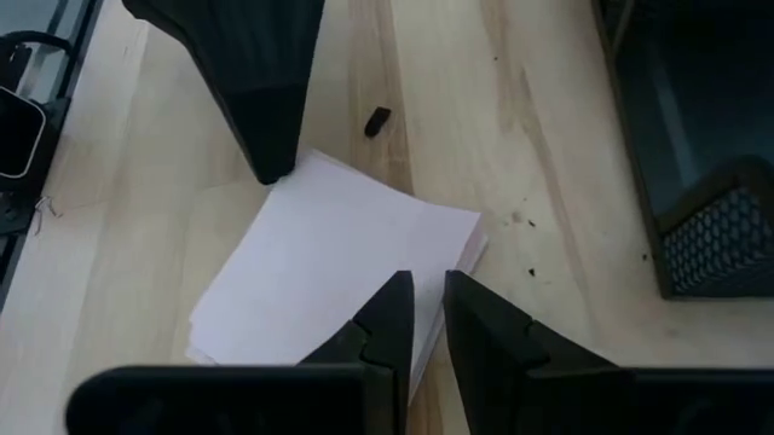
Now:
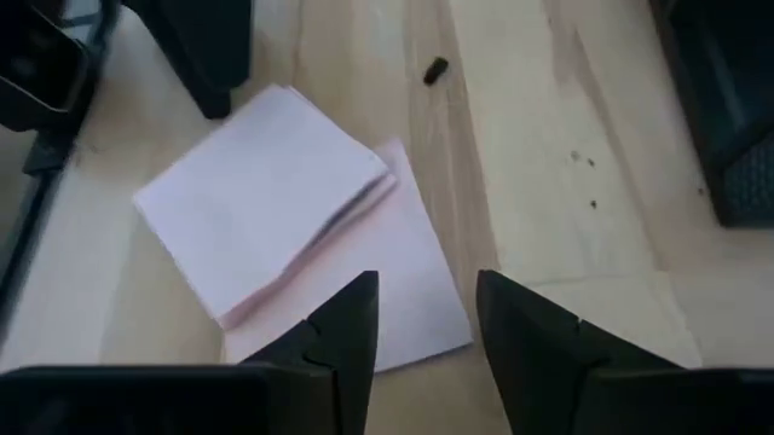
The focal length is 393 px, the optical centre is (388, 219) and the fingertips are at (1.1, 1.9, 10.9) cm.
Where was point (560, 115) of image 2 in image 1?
[502, 169]
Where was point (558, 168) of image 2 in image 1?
[497, 232]
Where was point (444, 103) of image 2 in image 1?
[385, 159]
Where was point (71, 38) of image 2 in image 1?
[28, 100]
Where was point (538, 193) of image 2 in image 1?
[476, 260]
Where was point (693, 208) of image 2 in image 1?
[636, 277]
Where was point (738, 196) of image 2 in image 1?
[677, 268]
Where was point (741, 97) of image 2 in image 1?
[693, 143]
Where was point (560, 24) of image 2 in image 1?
[507, 62]
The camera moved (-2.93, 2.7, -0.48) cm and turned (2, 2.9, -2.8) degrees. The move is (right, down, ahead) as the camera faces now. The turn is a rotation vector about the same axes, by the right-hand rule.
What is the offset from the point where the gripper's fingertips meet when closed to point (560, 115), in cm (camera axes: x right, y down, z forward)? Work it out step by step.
In image 1: (502, 169)
Lens distortion: small
Corrected for the turn = (502, 169) rotated by (-2, -2.9, 2.8) degrees = (482, 188)
Shift in x = 482 - 560 = -78 px
Pixels from centre = 482 - 388 = 94 px
Depth = (focal length · move right - pixels from centre · move ahead) / shift = (393 · (-2.93) - 94 · (-0.48)) / (-78) = (-1151.49 - (-45.12)) / (-78) = -1106.37 / (-78) = 14.2 cm
Right of the camera = (x - centre x) · depth / focal length = (560 - 388) · 14.2 / 393 = 6.2 cm
Down from the camera = (y - centre y) · depth / focal length = (115 - 219) · 14.2 / 393 = -3.8 cm
From the fingertips = (right, down, depth) - fingertips = (6.2, -3.8, 14.2) - (1.1, 1.9, 10.9) = (5.1, -5.7, 3.3) cm
Is that point where the fingertips would close? no
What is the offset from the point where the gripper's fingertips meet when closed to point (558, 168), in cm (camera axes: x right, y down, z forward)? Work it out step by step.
In image 1: (497, 232)
Lens distortion: small
Corrected for the turn = (497, 232) rotated by (-2, -2.9, 2.8) degrees = (475, 250)
Shift in x = 475 - 558 = -83 px
Pixels from centre = 475 - 388 = 87 px
Depth = (focal length · move right - pixels from centre · move ahead) / shift = (393 · (-2.93) - 87 · (-0.48)) / (-83) = (-1151.49 - (-41.76)) / (-83) = -1109.73 / (-83) = 13.4 cm
Right of the camera = (x - centre x) · depth / focal length = (558 - 388) · 13.4 / 393 = 5.8 cm
Down from the camera = (y - centre y) · depth / focal length = (168 - 219) · 13.4 / 393 = -1.7 cm
From the fingertips = (right, down, depth) - fingertips = (5.8, -1.7, 13.4) - (1.1, 1.9, 10.9) = (4.7, -3.6, 2.5) cm
Is that point where the fingertips would close? no
